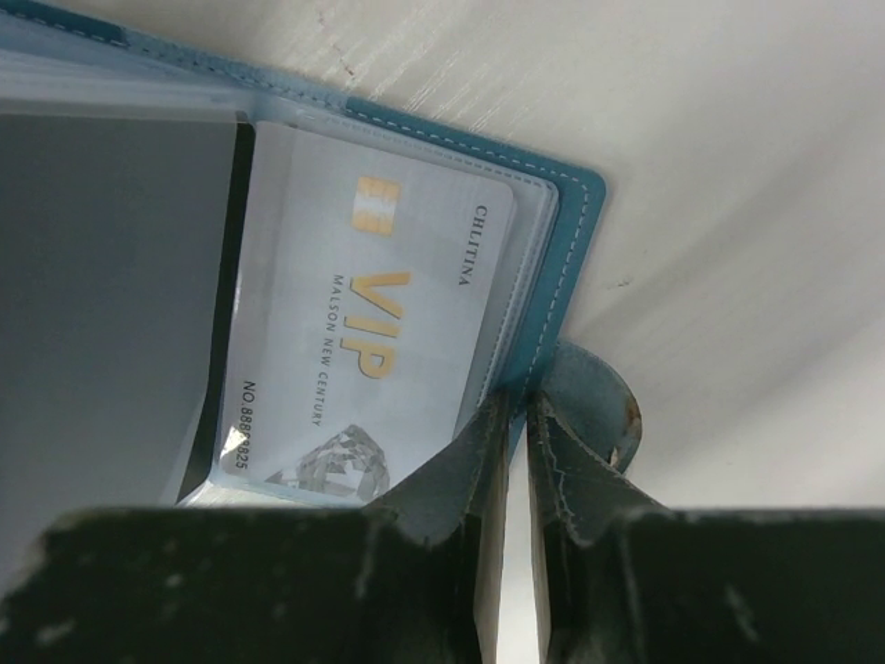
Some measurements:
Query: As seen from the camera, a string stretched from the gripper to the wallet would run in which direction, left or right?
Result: left
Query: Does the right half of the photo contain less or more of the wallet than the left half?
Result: less
